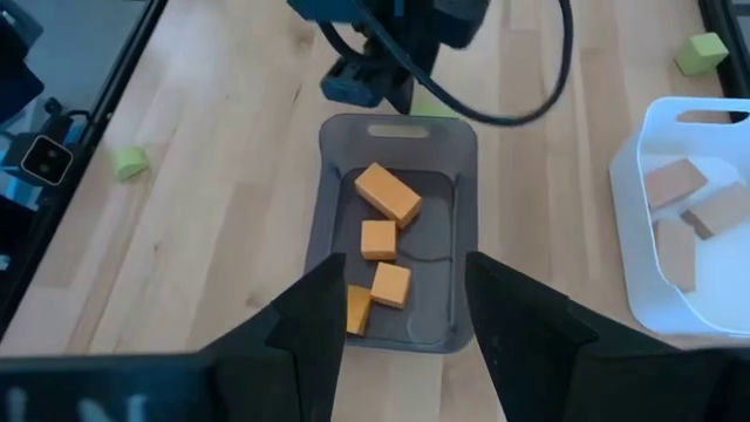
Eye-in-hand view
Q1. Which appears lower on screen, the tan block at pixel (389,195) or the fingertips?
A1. the fingertips

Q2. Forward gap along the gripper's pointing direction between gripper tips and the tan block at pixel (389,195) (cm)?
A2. 24.2 centimeters

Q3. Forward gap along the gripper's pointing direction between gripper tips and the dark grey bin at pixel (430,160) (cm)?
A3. 29.2 centimeters

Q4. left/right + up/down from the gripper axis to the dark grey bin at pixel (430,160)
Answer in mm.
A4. 46 millimeters right, 33 millimeters down

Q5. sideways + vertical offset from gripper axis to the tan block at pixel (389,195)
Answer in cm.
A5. 0.2 centimeters right, 5.5 centimeters down

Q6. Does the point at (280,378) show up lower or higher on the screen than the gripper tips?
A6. lower

